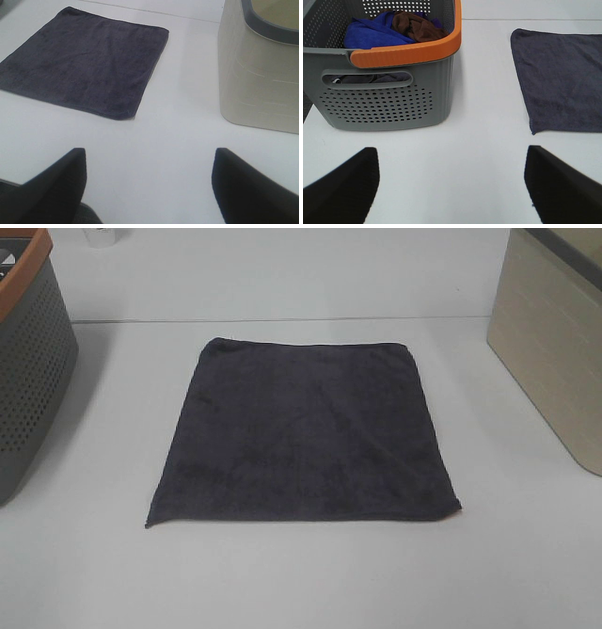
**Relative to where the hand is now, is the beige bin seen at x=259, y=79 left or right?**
right

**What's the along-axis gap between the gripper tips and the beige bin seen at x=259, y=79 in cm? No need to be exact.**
23

